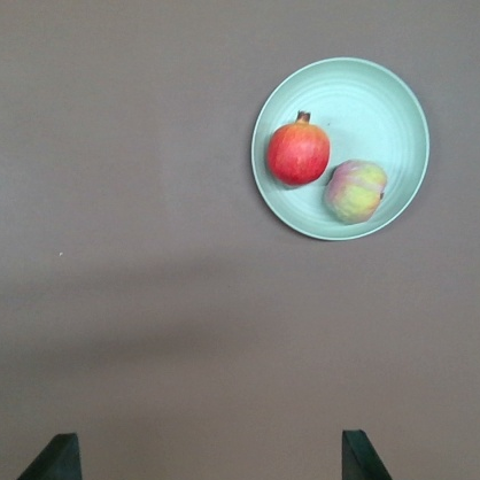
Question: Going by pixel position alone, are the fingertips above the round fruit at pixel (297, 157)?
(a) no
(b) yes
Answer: a

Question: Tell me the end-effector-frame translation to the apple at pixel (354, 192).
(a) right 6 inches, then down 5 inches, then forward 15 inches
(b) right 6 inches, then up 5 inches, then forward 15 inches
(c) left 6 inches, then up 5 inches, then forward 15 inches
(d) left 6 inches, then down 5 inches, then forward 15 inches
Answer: b

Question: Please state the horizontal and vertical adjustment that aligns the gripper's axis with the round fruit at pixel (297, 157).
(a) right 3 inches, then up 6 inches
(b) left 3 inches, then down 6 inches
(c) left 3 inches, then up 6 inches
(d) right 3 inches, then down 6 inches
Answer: a

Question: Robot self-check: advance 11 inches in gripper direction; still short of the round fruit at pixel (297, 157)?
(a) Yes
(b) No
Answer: a

